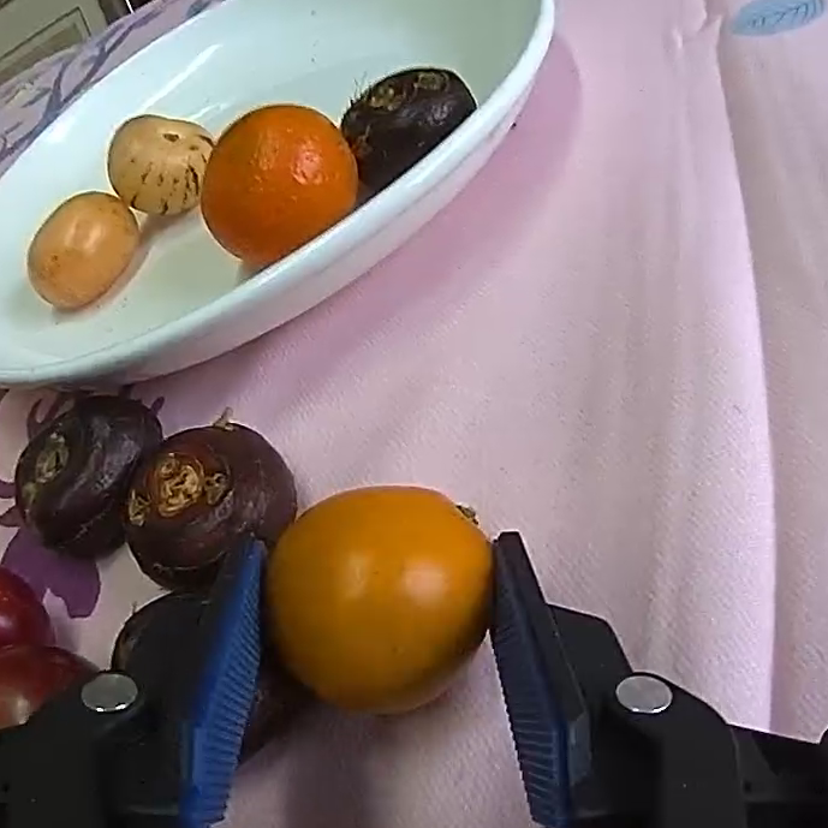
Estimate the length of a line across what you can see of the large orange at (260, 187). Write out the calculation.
True size ≈ 4.5 cm
Opposite edges: (205, 222), (343, 137)
Apparent size = √((343 − 205)² + (222 − 137)²) = 162 px
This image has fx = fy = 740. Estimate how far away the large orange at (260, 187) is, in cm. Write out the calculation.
Depth = focal length × true size / apparent size = 740 × 4.5 / 162 = 20.6 cm
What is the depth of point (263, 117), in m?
0.192
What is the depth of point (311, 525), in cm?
11.9
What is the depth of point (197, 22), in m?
0.343
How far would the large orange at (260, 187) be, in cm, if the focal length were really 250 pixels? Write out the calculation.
Depth = focal length × true size / apparent size = 250 × 4.5 / 162 = 6.9 cm
